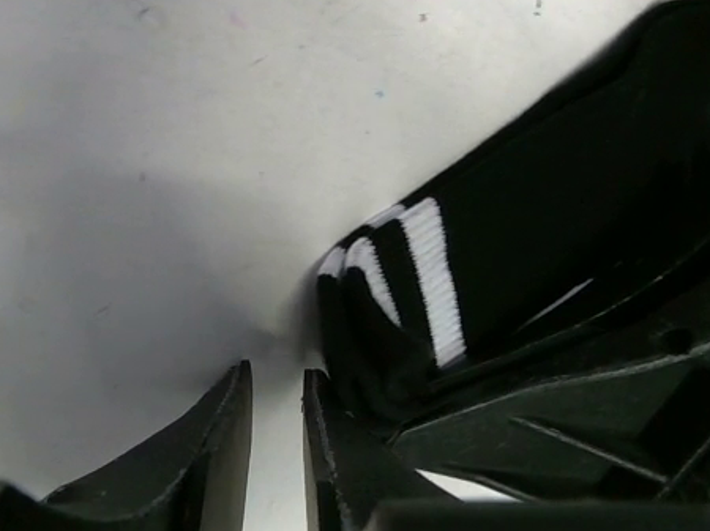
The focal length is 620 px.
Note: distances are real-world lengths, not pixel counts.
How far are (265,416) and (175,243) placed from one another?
6.2 centimetres

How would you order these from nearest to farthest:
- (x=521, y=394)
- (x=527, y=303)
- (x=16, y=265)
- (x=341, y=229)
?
(x=16, y=265) → (x=341, y=229) → (x=521, y=394) → (x=527, y=303)

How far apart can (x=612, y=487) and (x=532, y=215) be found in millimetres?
89

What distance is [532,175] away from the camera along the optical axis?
0.569 ft

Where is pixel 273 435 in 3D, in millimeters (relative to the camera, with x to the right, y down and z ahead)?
(-23, 47, 168)

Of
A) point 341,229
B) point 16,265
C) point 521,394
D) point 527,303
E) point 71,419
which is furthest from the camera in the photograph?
point 527,303

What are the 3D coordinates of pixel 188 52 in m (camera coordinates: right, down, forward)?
(-0.029, -0.036, 0.106)

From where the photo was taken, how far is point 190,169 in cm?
11.6

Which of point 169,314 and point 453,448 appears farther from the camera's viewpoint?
point 453,448

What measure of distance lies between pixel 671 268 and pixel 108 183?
6.04 inches

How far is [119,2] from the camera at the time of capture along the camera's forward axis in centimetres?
9.6

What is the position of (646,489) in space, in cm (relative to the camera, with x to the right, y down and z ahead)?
(8.6, 6.7, 18.6)

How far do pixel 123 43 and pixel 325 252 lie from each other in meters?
0.066

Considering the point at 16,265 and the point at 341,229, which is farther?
the point at 341,229

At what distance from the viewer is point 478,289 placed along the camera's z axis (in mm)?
181

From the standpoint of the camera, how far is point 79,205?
0.106 metres

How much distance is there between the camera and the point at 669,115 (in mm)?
191

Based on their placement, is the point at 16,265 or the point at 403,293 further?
the point at 403,293

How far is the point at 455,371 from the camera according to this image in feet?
0.605

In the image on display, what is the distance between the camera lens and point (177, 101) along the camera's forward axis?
0.108 m

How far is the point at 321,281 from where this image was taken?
5.87 inches

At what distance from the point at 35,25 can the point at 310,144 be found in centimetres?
5.7

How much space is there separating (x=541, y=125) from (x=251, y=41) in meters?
0.087
